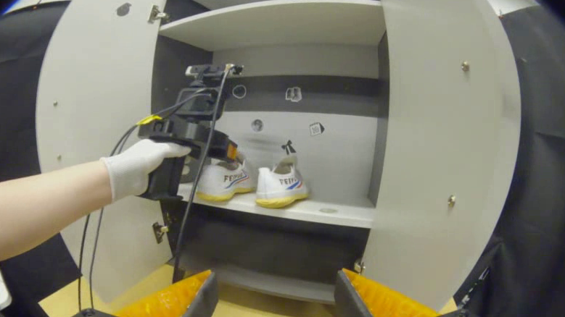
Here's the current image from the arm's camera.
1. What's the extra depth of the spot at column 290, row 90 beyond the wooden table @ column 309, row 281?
I don't see any wooden table in this image.
